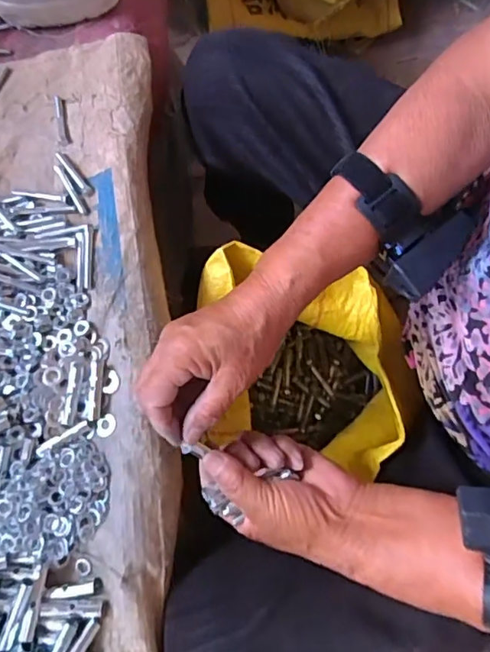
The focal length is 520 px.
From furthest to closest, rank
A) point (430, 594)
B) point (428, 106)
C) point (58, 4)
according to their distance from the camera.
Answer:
point (58, 4), point (430, 594), point (428, 106)

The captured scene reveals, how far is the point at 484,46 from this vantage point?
30.0cm

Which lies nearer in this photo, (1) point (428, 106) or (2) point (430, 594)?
(1) point (428, 106)

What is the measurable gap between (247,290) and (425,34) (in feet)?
2.836

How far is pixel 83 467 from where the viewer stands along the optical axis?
1.369 feet

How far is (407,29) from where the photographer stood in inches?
36.66

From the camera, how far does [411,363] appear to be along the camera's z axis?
47.5 cm

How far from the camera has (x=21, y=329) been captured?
43.5 cm

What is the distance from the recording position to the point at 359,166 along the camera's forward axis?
35.5 centimetres

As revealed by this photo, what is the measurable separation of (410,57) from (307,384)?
721 mm

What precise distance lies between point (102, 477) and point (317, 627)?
0.583ft

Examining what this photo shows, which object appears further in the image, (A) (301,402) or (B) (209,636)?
(A) (301,402)

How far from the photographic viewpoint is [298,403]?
27.08 inches

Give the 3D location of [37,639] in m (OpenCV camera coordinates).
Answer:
(-0.142, 0.204, 0.396)

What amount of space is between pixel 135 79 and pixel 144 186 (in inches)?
4.97

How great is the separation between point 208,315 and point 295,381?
0.339m

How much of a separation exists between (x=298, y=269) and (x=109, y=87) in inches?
11.69

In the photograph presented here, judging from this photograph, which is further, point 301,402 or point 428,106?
point 301,402

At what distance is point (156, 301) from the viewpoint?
45.6 centimetres

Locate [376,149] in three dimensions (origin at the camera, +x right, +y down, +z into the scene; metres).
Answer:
(0.094, -0.129, 0.353)

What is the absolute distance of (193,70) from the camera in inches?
18.80

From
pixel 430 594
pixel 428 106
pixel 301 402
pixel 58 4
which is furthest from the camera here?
pixel 301 402

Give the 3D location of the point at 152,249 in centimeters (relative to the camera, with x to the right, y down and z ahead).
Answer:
(-8.5, -7.4, 46.3)
